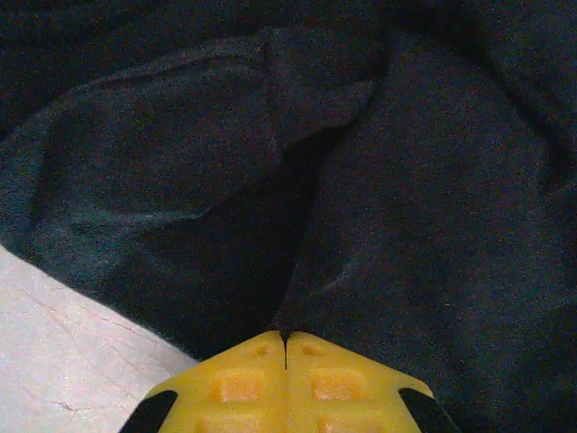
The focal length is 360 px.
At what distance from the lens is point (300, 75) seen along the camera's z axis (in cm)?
10.4

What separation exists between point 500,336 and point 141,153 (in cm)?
14.5

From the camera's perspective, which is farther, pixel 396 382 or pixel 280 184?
pixel 280 184

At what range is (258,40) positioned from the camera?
9.5 cm

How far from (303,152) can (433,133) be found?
4.3 centimetres

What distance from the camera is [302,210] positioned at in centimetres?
12.0

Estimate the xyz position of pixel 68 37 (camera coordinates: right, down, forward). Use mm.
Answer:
(-56, -47, 92)

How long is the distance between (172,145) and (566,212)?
13.8 cm

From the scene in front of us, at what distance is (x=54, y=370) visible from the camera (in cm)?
12.9

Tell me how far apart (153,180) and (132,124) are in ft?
0.051

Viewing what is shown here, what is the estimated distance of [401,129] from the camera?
114 mm

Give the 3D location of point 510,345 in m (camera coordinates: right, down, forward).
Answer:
(0.090, 0.050, 0.138)

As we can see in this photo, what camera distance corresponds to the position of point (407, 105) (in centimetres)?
11.2

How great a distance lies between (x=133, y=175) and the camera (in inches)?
3.70

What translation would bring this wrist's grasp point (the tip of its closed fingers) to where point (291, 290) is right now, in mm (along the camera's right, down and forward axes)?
(2, -10, 31)

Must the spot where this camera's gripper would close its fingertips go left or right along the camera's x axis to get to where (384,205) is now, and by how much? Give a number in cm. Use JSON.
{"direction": "right", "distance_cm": 3.4}

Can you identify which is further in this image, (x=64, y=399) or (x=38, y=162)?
(x=64, y=399)

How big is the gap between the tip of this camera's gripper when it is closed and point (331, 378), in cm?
2.4

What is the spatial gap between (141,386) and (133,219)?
7.5 centimetres

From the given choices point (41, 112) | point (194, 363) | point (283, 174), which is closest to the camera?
point (41, 112)

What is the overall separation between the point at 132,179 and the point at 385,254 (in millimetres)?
87

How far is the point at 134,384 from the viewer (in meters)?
0.135

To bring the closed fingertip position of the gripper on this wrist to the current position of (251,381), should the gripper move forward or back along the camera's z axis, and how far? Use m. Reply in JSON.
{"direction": "back", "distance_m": 0.023}

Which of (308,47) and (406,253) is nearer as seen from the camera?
(308,47)

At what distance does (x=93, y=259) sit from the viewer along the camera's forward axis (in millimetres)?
108

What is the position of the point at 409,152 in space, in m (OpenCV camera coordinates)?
(0.042, -0.022, 0.117)

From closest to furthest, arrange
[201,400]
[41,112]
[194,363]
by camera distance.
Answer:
[201,400]
[41,112]
[194,363]
